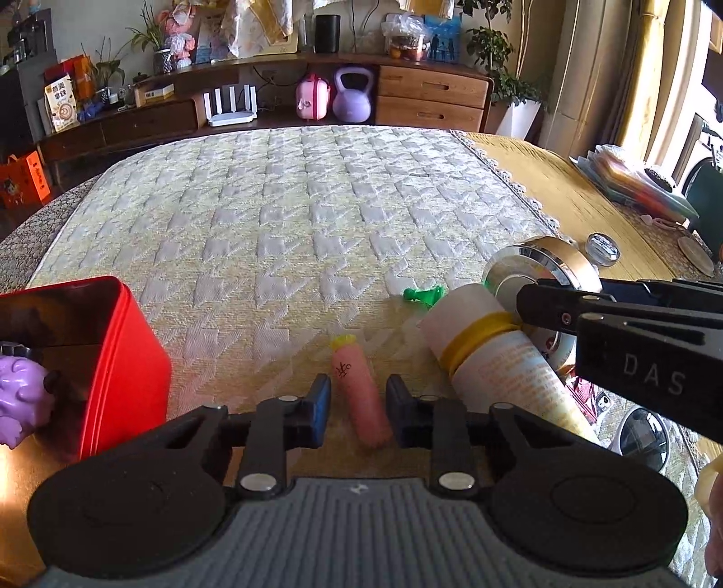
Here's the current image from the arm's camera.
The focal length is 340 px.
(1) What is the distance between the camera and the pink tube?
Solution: approximately 0.15 metres
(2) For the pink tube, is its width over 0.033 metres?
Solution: nope
